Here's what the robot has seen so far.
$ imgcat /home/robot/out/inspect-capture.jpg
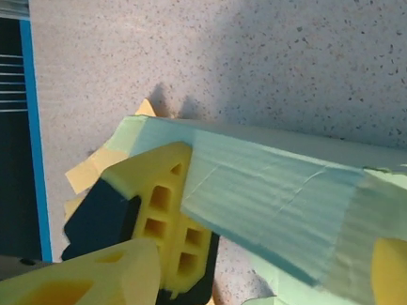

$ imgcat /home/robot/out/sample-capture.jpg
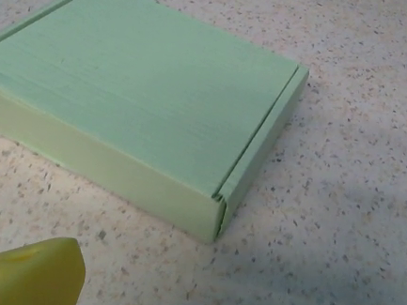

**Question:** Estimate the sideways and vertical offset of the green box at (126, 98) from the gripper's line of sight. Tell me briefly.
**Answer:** 65 millimeters left and 4 millimeters up should do it.

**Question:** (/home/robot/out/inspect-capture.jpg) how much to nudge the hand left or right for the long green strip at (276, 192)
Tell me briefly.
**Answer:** Maybe 5 millimeters right.

